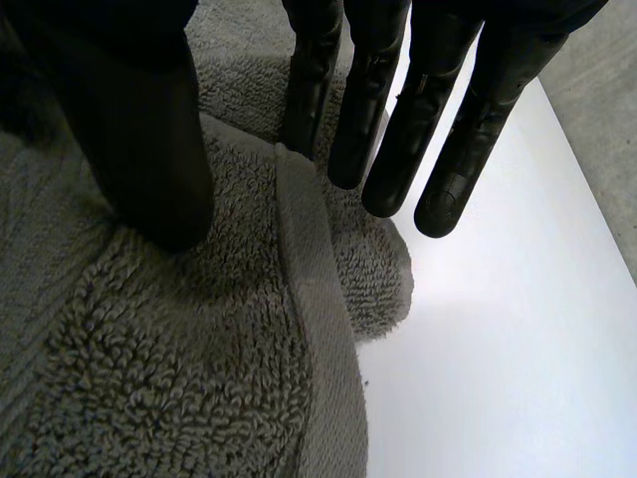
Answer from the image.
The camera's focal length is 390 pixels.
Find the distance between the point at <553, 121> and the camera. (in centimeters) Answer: 50.7
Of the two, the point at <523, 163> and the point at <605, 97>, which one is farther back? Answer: point at <605, 97>
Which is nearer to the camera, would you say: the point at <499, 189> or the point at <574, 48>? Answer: point at <499, 189>
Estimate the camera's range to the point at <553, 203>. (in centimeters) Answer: 41.7
